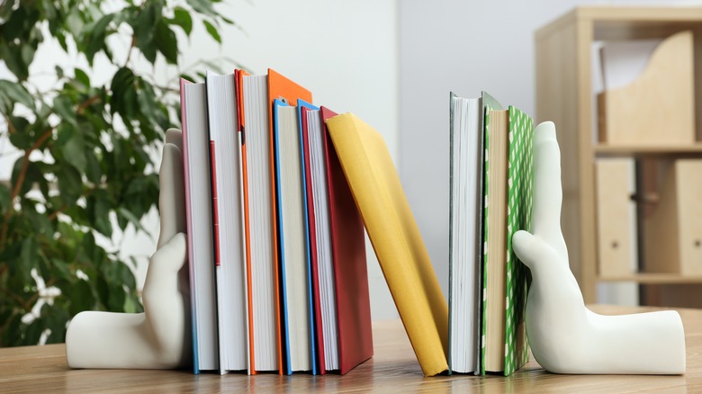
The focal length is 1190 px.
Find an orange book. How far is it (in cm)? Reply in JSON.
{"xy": [284, 95], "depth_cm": 97.4}
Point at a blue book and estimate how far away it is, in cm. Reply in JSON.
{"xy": [308, 234], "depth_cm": 93.2}
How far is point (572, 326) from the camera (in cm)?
91.0
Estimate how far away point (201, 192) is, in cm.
94.8
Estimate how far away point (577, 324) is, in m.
0.91
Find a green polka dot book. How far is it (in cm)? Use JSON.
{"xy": [517, 224], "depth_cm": 94.7}
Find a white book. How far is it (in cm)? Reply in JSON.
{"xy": [227, 223], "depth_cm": 93.8}
